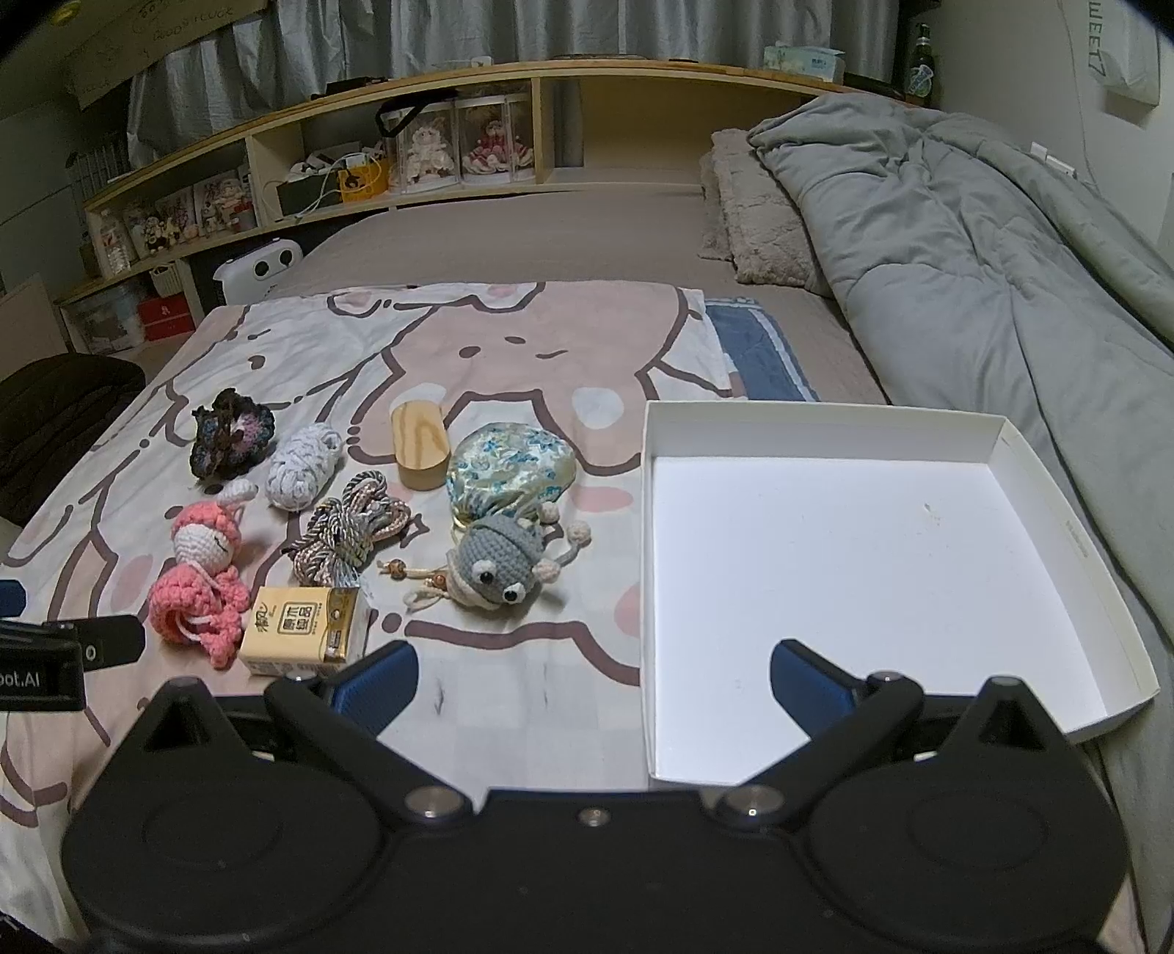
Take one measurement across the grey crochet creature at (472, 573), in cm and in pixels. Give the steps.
True span ≈ 12.6 cm
Edges: (407, 603), (583, 523)
Apparent span = sqrt((583 - 407)^2 + (603 - 523)^2) = 193 px
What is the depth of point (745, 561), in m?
0.34
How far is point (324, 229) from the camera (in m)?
1.06
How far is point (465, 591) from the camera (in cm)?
30.2
